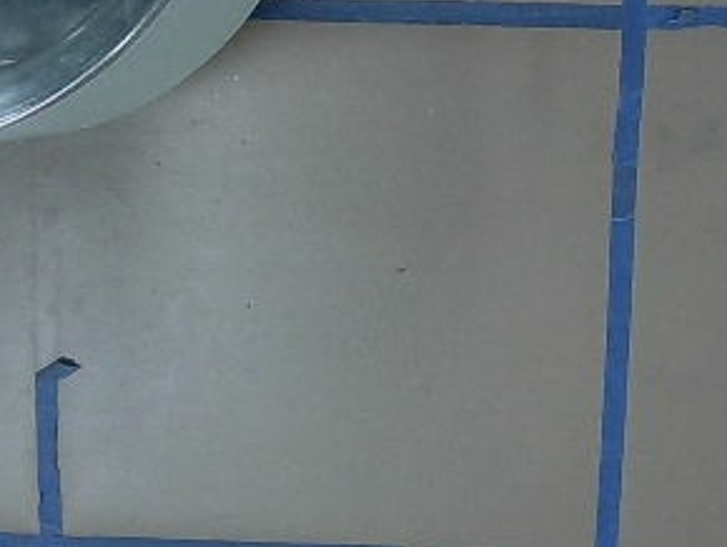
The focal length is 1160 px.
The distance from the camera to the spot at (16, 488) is 53.8 centimetres.
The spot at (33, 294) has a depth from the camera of 51.6 centimetres.
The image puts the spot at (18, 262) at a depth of 51.4 centimetres.
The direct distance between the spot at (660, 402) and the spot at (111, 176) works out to 25.3 centimetres.
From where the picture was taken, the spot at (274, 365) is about 51.1 centimetres away.
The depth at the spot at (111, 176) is 50.0 centimetres.
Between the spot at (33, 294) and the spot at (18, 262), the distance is 1.5 centimetres.
